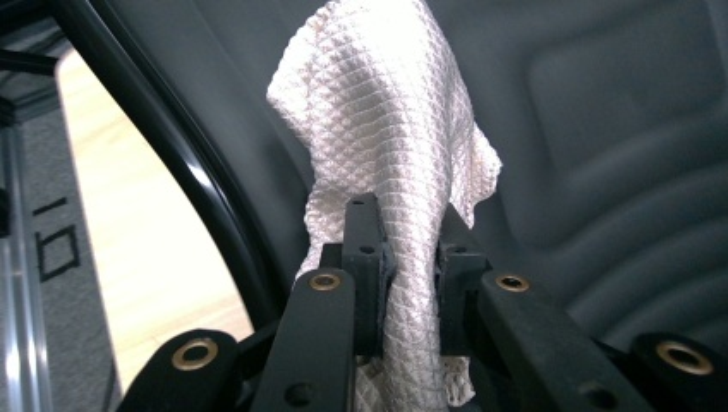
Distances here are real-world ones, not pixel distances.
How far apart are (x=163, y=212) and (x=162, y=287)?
0.06 meters

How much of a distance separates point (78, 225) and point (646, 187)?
1197 mm

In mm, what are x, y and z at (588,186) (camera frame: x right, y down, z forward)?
(143, -12, 233)

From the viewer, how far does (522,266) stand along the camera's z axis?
0.742 ft

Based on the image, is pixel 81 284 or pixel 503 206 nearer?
pixel 503 206

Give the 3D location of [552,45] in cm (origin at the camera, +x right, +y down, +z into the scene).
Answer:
(12.2, -10.3, 23.7)

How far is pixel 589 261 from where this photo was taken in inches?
9.03

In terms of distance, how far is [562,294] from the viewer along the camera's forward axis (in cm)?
22.5

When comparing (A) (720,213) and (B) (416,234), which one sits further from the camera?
(A) (720,213)

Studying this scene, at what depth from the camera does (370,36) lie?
4.02 inches

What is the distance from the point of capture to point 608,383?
0.05 meters

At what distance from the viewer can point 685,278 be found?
22.7cm

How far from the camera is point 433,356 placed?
0.08 m

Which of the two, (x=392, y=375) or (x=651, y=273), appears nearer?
(x=392, y=375)

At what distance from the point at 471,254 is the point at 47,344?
117.3 centimetres

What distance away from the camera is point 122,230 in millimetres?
286

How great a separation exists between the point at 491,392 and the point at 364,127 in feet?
0.24
